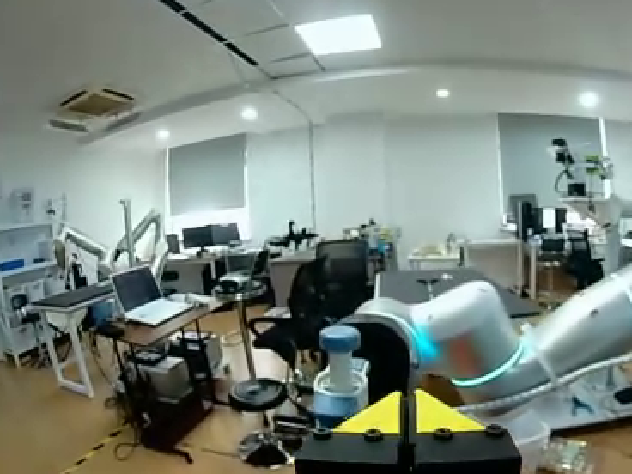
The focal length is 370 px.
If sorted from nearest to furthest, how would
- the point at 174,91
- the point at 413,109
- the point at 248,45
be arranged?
the point at 248,45
the point at 174,91
the point at 413,109

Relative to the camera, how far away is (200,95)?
374.4 centimetres

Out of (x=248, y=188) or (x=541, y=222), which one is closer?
(x=541, y=222)

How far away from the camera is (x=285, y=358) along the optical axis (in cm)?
185.6

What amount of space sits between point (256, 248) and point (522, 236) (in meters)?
3.721

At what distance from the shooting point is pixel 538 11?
1857 mm

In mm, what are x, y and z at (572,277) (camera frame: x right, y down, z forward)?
(3171, 488, 3713)

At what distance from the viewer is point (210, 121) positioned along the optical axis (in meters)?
4.520

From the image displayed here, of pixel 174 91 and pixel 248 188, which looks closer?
pixel 174 91

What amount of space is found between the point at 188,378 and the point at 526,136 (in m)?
4.934

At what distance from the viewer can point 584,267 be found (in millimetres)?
3375

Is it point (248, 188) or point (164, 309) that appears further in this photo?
point (248, 188)

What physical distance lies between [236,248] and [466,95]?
377.2cm

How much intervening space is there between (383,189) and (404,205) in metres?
0.353

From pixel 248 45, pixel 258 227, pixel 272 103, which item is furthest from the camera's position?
pixel 258 227

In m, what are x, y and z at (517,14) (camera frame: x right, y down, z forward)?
(1.330, -1.666, 1.982)

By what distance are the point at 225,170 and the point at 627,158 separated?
630.4 cm

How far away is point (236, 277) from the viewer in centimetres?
236.9

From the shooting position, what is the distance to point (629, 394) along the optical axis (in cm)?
133.5

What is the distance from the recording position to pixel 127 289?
6.223ft

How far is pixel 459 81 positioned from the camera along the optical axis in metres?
3.326

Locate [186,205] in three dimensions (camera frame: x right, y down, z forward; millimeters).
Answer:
(-2258, -552, 6005)

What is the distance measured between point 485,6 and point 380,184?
9.783 ft
